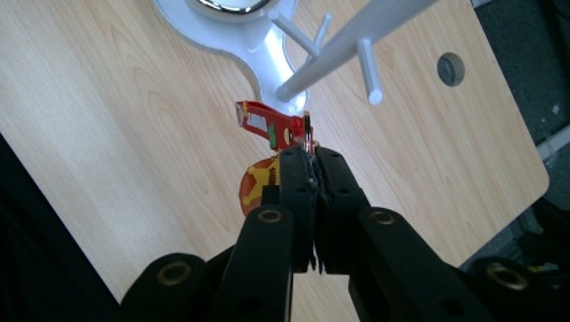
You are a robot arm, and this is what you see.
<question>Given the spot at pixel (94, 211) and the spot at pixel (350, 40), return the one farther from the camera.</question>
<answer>The spot at pixel (94, 211)</answer>
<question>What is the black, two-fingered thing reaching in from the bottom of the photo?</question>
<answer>A robotic gripper</answer>
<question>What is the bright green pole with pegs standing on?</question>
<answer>The pole is white, not green; it's on a white base.</answer>
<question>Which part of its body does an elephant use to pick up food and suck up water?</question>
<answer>An elephant uses its trunk.</answer>
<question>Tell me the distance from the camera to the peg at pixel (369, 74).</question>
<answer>0.147 meters</answer>
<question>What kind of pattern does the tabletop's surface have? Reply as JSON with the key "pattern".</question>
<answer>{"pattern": "wood grain"}</answer>
